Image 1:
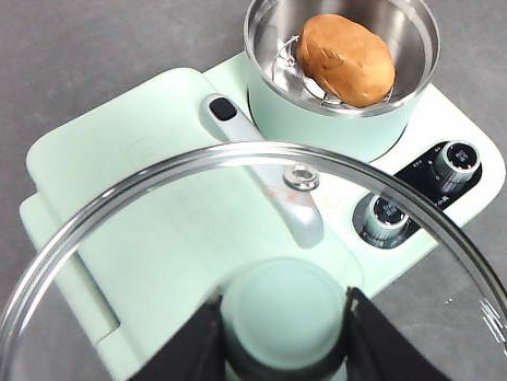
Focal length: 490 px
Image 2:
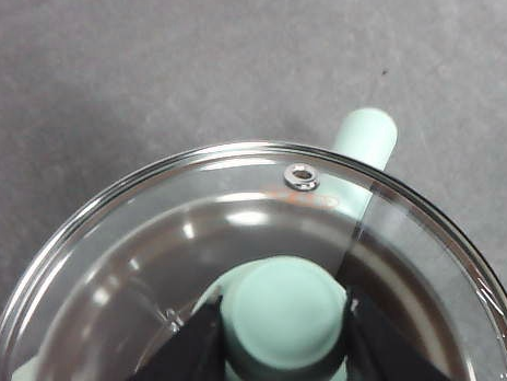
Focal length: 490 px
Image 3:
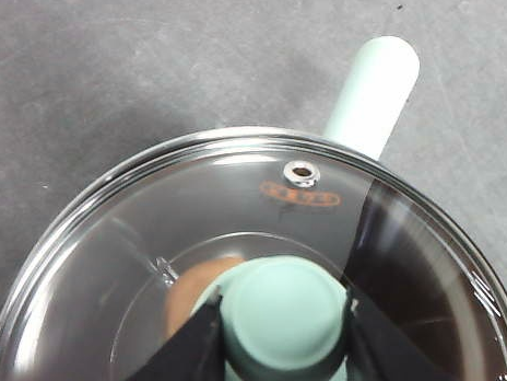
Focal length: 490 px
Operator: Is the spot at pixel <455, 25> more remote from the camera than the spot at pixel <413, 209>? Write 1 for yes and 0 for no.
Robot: 1
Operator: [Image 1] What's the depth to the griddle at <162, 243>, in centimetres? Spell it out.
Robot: thirty-seven centimetres
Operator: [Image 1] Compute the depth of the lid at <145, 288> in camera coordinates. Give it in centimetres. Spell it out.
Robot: thirty-six centimetres
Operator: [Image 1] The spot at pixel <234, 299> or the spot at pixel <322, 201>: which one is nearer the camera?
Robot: the spot at pixel <234, 299>
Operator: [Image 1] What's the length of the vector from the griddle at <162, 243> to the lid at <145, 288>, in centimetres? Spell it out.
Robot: three centimetres
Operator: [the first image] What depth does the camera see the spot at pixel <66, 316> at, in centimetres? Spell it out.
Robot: forty-four centimetres
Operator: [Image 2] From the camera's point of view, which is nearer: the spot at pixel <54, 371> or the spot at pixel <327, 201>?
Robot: the spot at pixel <54, 371>
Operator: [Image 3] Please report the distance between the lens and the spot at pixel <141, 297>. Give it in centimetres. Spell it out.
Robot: nineteen centimetres
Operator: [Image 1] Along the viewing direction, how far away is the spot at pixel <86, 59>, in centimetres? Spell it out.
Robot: fifty-five centimetres
